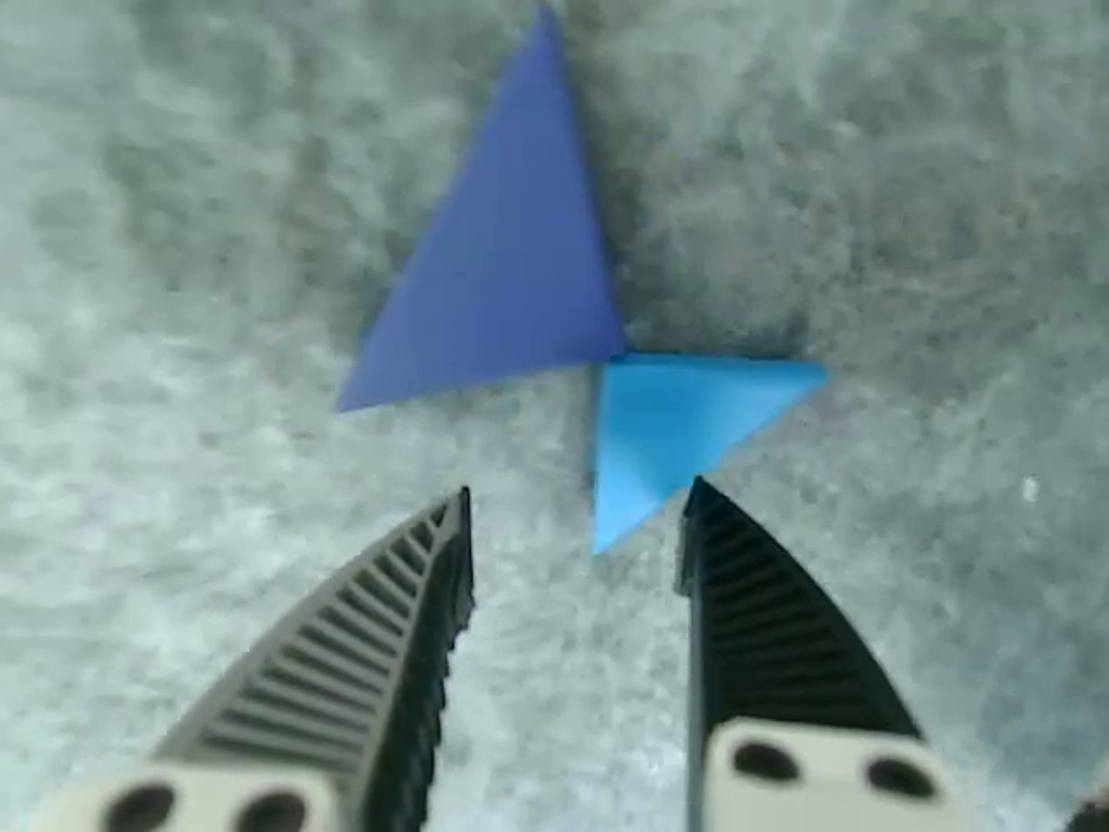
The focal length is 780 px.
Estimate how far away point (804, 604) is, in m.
0.10
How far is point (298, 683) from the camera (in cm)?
8.7
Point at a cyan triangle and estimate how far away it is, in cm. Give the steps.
Position in the image: (676, 416)
Edges: (628, 354), (715, 467)
Span in the image = √((715 - 628)² + (467 - 354)²) = 143 px
Actual span ≈ 2.4 cm
Distance = focal length · actual span / span in the image = 780 · 2.4 / 143 = 13.1 cm
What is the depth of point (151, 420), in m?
0.15
